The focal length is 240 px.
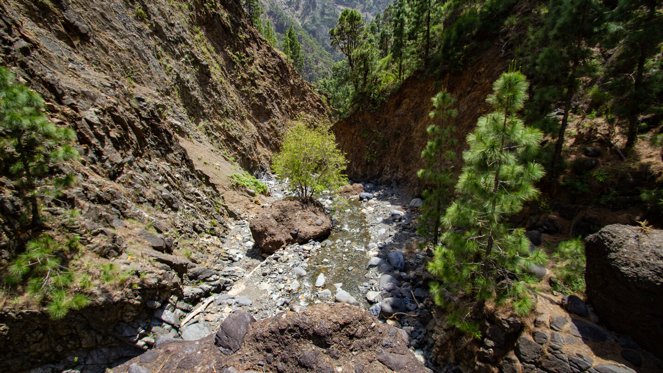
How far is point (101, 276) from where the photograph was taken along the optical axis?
5.49 meters

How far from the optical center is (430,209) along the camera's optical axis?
899 centimetres

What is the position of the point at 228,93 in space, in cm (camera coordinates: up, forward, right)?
(800, 2073, -883)

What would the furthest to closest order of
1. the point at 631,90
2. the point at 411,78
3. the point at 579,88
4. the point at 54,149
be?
the point at 411,78 > the point at 579,88 > the point at 631,90 > the point at 54,149

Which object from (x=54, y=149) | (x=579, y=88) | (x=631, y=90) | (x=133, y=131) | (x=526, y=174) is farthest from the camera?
(x=133, y=131)

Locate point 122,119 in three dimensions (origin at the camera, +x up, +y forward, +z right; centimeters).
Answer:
(239, 868, -750)

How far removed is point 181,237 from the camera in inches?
351

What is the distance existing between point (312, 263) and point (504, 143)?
8.62 m

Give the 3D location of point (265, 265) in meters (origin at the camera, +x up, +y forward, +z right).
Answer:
(-3.30, 10.16, -2.76)

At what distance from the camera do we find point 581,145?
768cm

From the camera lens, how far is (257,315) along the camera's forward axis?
302 inches

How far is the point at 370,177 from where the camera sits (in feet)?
79.9

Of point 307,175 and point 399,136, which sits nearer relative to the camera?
point 307,175

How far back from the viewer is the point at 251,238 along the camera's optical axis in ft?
39.2

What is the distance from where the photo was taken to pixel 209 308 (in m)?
7.36

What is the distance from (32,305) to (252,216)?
9.28 m

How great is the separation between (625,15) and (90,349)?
589 inches

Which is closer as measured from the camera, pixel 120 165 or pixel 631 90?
pixel 631 90

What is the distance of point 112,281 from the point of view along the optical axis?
219 inches

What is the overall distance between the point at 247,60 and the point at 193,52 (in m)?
7.09

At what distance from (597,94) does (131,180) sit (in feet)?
48.6

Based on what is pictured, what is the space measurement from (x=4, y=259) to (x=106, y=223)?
6.48 ft

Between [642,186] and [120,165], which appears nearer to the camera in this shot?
[642,186]
